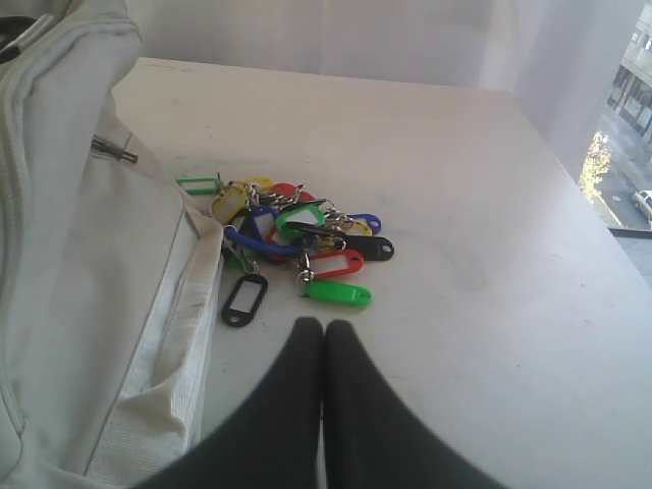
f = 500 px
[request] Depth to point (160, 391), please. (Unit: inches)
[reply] 9.3 inches.
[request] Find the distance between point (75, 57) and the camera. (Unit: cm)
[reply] 20.3 centimetres.
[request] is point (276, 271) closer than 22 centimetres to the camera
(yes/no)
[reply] No.
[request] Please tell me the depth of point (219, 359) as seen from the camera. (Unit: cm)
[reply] 30.6 centimetres.
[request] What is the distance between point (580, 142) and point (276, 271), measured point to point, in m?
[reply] 0.576 metres.
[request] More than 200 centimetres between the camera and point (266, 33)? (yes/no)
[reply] No.
